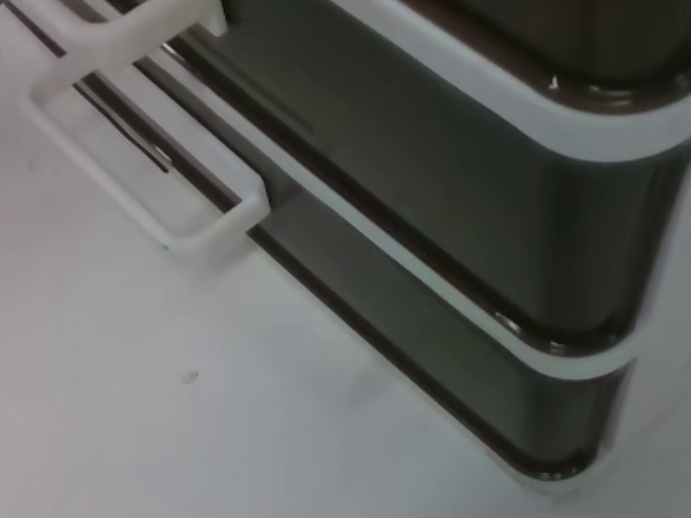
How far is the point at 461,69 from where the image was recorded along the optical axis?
0.592 feet

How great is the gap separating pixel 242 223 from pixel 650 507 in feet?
0.538

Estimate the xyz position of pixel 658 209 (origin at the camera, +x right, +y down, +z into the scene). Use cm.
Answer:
(6.0, -0.9, 19.8)

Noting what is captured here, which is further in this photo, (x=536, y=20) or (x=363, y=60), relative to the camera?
(x=363, y=60)

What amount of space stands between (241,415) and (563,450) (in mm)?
116

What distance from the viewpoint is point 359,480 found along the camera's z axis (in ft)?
1.144

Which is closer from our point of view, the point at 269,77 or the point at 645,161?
the point at 645,161

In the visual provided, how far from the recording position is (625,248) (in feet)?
0.681

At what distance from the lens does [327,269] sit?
0.341 meters

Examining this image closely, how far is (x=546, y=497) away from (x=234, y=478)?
0.105 meters

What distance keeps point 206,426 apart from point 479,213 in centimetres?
16.9

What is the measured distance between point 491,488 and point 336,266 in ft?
0.302

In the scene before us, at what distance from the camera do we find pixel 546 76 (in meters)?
0.171

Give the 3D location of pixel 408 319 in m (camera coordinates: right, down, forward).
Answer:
(0.019, 0.018, 0.312)

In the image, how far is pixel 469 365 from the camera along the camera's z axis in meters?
0.296

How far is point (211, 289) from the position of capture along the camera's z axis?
0.375 metres

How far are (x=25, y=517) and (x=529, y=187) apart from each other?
0.761 ft

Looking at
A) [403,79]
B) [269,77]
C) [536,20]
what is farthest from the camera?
[269,77]

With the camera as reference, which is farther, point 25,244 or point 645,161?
point 25,244

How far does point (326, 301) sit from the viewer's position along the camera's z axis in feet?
1.201

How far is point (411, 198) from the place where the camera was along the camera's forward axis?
0.814 feet

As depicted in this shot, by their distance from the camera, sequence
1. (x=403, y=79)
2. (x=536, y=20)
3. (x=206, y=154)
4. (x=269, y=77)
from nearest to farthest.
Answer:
(x=536, y=20), (x=403, y=79), (x=269, y=77), (x=206, y=154)

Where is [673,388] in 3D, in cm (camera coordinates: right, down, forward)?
(10.5, 4.2, 32.9)
